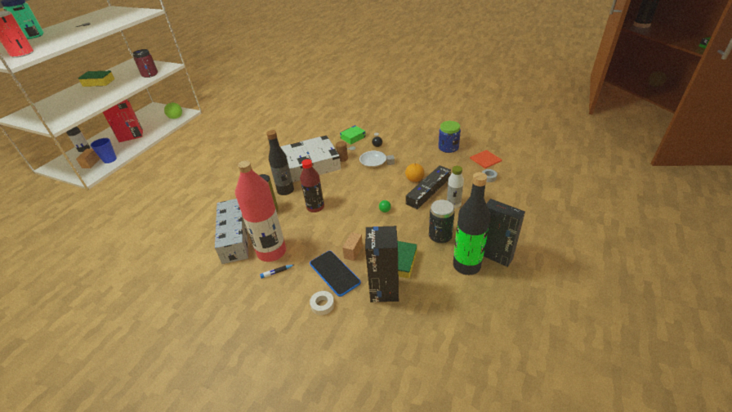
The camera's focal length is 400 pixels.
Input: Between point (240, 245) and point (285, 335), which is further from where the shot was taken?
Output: point (240, 245)
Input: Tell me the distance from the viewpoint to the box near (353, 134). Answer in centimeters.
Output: 160.8
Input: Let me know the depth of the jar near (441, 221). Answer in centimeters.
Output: 110.8
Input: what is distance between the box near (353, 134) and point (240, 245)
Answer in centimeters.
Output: 68.8
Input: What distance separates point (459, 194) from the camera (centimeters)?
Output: 124.7
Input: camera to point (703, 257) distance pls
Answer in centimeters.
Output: 106.9
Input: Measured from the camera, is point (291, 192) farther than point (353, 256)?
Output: yes
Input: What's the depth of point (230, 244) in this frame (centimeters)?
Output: 112.4
